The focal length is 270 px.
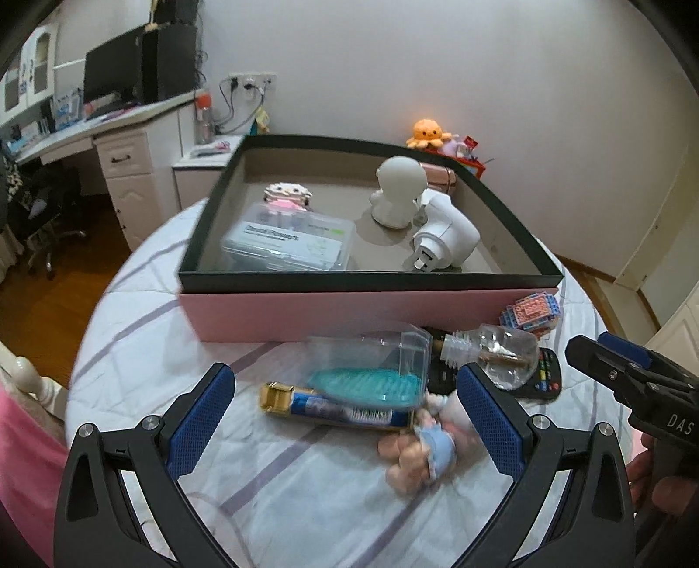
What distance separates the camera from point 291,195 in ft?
0.746

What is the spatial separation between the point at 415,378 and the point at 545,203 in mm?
1905

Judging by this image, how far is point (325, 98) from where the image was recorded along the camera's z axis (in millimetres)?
1043

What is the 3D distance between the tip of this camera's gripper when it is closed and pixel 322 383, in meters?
0.018

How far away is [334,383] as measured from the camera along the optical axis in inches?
5.13

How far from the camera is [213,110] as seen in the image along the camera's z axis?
1030 millimetres

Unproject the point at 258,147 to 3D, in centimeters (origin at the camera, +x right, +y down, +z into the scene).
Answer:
(-9.8, -16.2, 27.3)

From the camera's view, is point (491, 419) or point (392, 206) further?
point (392, 206)

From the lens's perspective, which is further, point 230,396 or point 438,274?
point 438,274

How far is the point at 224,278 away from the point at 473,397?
0.121 metres

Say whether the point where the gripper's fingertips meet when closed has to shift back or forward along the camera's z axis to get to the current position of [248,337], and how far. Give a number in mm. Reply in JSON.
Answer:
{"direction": "forward", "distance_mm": 23}

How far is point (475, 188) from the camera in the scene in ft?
0.914

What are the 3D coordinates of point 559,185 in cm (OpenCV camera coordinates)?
(142.5, -67.1, 124.0)

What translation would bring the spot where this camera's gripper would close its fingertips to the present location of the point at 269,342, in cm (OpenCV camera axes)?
(-4.5, 0.0, 3.0)

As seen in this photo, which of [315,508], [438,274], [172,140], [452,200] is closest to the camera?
[315,508]

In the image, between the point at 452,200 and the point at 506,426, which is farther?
the point at 452,200

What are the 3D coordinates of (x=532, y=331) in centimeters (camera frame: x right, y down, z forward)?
(14.1, 3.3, 16.1)

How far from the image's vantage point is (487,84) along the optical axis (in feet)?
2.992

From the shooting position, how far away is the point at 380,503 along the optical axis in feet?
0.338

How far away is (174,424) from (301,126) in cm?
137.8

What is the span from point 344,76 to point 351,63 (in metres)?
0.078

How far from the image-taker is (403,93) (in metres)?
1.015

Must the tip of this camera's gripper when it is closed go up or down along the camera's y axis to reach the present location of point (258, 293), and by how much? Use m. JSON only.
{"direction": "up", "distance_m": 0.031}

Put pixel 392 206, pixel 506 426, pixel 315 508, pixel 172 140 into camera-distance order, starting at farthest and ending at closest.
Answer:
pixel 172 140 > pixel 392 206 > pixel 315 508 > pixel 506 426

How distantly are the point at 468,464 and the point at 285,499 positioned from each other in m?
0.105

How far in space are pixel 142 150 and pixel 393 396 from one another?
1.106 metres

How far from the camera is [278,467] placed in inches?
4.34
